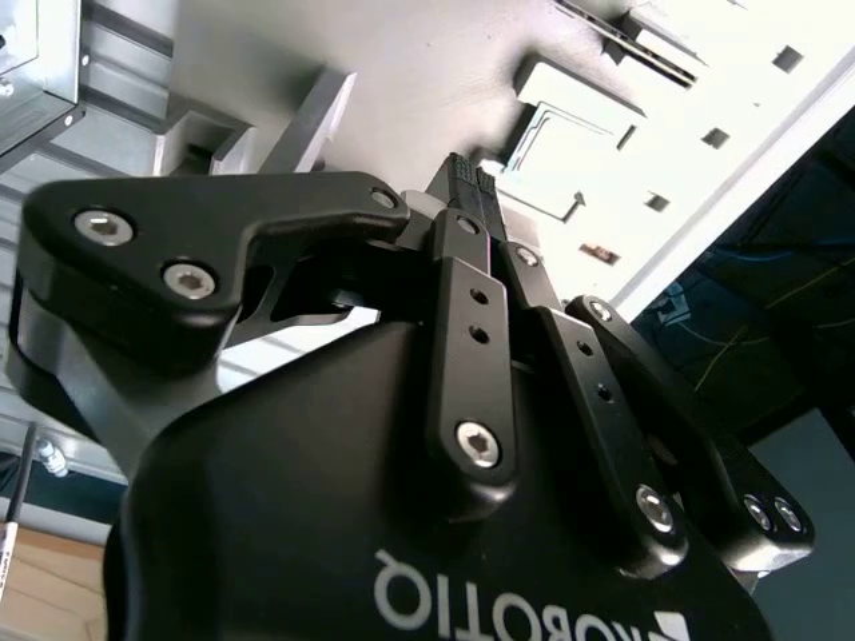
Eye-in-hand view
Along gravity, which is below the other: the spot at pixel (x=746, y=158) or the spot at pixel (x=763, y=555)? The spot at pixel (x=746, y=158).
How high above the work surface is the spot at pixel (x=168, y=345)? 7.7 inches.
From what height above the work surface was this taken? 9.6 inches.
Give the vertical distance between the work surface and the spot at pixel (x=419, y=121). 0.0 inches.
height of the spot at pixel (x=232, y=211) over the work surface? 6.5 inches.
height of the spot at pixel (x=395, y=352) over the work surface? 7.2 inches.
